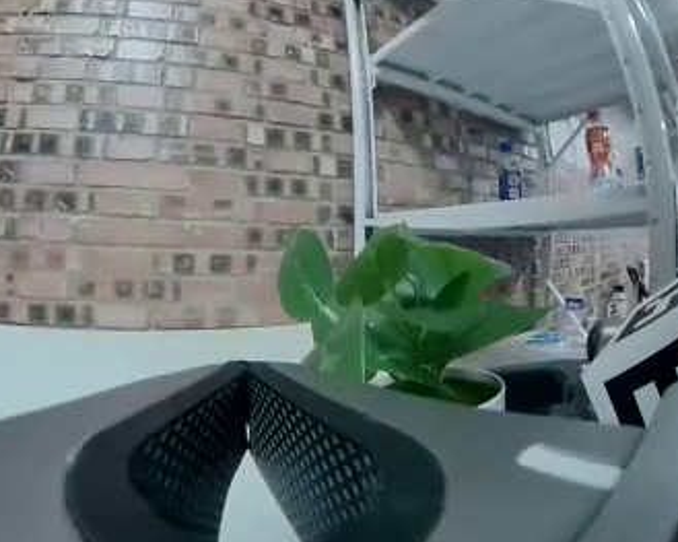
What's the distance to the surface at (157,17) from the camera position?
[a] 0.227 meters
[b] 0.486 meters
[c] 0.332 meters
b
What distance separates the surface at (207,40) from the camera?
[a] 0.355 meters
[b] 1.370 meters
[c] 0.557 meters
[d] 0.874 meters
c
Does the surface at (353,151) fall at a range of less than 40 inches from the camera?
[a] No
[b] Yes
b
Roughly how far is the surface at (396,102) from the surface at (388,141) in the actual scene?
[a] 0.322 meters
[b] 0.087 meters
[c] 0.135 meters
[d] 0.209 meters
c
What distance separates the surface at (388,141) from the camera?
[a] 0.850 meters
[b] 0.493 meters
a
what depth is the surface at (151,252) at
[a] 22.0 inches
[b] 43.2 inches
a
